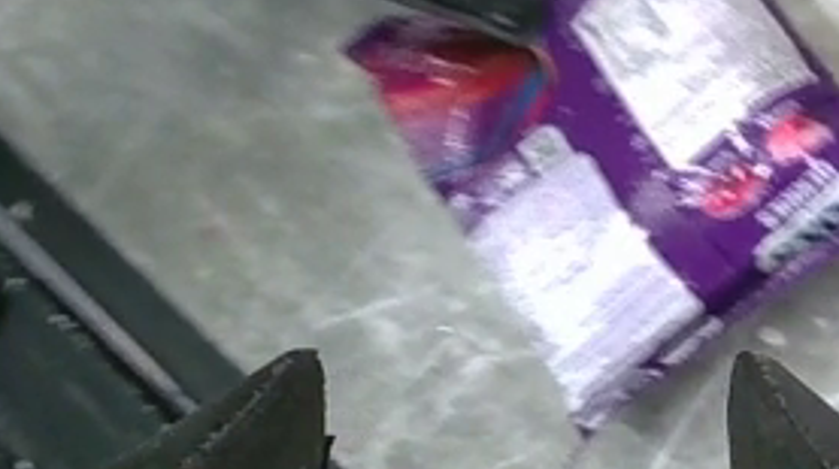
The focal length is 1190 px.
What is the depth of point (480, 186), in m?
0.37
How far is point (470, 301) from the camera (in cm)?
39.8
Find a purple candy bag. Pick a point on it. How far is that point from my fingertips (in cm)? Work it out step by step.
Where the fingertips would meet: at (521, 383), depth ≈ 14.9 cm
Purple candy bag: at (652, 167), depth ≈ 34.0 cm
Ahead = object depth − fingertip depth = 34.0 − 14.9 = 19.1 cm
Right of the fingertips ≈ 3.0 cm
Down from the fingertips ≈ -3.8 cm
Straight-line distance = √(ahead² + right² + down²) = √(19.1² + 3.0² + (-3.8)²) = 19.7 cm
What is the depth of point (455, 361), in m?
0.40
